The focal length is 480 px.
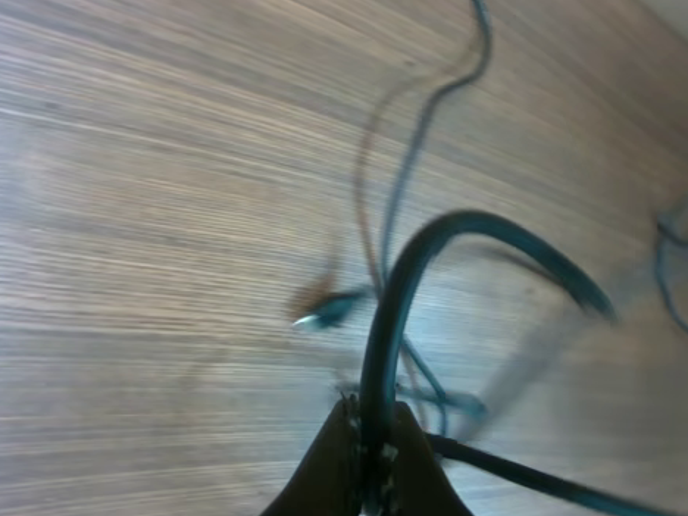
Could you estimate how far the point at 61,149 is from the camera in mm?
254

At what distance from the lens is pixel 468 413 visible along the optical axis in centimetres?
39.9

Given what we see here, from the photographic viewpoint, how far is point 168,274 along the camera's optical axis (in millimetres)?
281

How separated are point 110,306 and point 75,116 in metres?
0.102

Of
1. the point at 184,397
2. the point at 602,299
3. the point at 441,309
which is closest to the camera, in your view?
the point at 184,397

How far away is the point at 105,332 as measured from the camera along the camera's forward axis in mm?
268

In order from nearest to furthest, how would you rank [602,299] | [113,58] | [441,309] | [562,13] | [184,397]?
[113,58] < [184,397] < [441,309] < [562,13] < [602,299]

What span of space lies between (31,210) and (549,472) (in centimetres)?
47.6

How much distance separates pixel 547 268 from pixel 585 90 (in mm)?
180

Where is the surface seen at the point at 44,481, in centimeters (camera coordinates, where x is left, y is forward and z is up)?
(15.6, 25.8, -11.7)

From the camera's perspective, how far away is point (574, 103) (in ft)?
1.452

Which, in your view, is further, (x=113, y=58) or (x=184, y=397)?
(x=184, y=397)

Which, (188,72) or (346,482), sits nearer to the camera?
(346,482)

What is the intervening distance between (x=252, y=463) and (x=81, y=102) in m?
0.234

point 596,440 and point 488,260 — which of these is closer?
point 488,260

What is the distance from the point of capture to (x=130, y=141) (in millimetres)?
269

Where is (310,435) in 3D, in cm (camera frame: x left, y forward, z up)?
(2.2, 33.0, -12.2)

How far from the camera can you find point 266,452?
12.41 inches

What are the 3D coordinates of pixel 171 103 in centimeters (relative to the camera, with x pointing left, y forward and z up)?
(9.8, 27.7, 8.8)

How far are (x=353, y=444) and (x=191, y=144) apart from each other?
24.7 centimetres

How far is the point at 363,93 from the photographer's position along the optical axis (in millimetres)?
335

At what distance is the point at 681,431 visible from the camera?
577 mm

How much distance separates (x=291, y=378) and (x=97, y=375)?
11.4 cm
